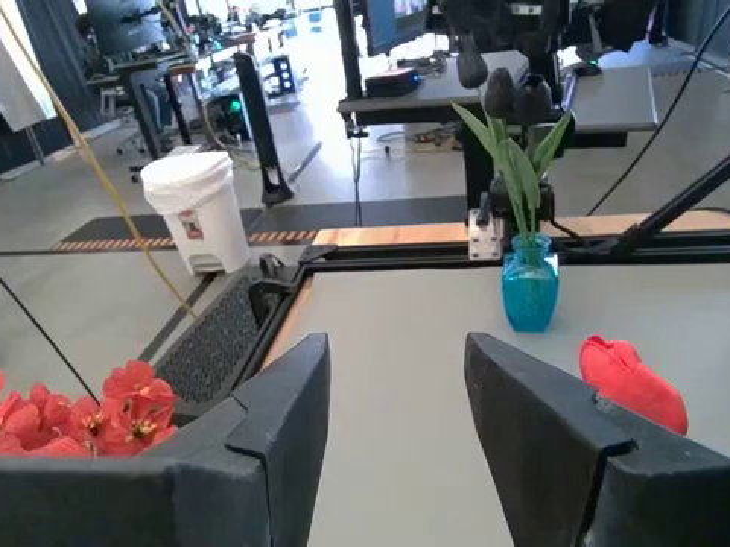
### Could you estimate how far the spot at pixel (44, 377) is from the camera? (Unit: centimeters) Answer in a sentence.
The z-distance from the camera to the spot at pixel (44, 377) is 207.2 centimeters.

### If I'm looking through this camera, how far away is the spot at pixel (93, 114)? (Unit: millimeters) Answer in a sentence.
The estimated depth of the spot at pixel (93, 114) from the camera is 4928 millimeters.

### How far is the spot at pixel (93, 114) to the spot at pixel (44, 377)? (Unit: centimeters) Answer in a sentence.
From the spot at pixel (93, 114) to the spot at pixel (44, 377) it is 378.8 centimeters.

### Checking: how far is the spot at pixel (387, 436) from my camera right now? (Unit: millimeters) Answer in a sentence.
The range from the camera to the spot at pixel (387, 436) is 543 millimeters.

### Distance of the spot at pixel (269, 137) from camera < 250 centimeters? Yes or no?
No

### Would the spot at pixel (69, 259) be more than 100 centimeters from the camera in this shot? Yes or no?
Yes

